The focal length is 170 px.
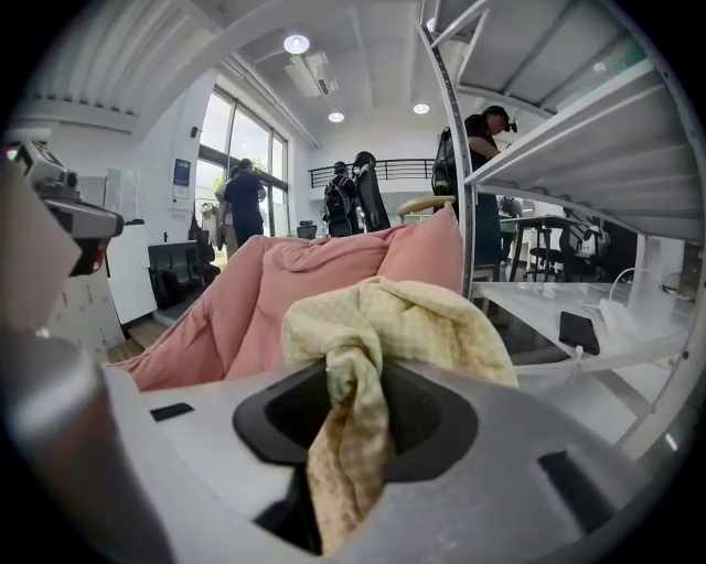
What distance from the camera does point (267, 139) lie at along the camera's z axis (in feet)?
12.97

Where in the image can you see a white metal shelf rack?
(530, 142)

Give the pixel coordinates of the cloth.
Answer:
(381, 318)

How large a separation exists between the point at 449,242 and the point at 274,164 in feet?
20.76

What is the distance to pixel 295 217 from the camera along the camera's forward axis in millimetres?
5463

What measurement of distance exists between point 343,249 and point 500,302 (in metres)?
0.44

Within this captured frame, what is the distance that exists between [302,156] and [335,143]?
1393 mm

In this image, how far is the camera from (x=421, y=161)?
519.8 centimetres

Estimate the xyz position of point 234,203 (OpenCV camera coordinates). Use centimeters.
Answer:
(-149.9, -93.4, 171.2)

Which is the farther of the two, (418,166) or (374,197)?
(418,166)

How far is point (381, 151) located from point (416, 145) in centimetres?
135.4

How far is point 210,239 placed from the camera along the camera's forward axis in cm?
236.8

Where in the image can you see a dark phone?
(580,331)

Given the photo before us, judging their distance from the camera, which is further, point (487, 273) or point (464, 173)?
point (487, 273)

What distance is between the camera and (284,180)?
200.76 inches

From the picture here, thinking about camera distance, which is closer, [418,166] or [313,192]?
[418,166]

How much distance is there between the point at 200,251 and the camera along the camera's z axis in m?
2.05

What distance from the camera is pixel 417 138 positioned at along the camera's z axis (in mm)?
4930

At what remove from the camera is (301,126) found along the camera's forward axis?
433.8cm

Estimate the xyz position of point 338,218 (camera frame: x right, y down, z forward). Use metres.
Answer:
(-0.204, -0.737, 1.993)
